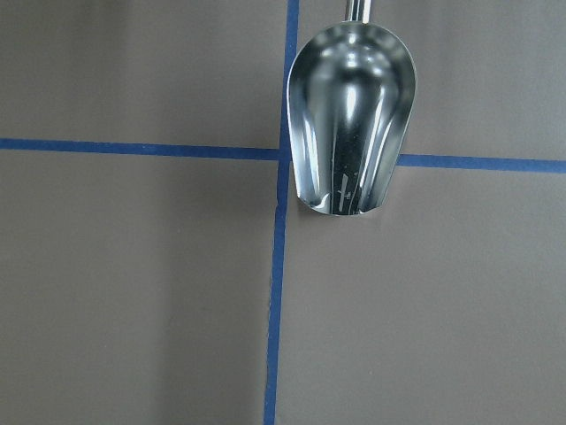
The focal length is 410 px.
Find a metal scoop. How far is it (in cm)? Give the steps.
Location: (352, 79)
Edges: (287, 107), (411, 107)
Size in the image = 411 − 287 = 124 px
Physical size ≈ 9.5 cm
Depth = focal length × physical size ÷ size in the image = 410 × 9.5 ÷ 124 = 31.4 cm
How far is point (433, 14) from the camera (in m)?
0.344
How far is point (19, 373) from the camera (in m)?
0.376
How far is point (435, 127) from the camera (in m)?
0.344
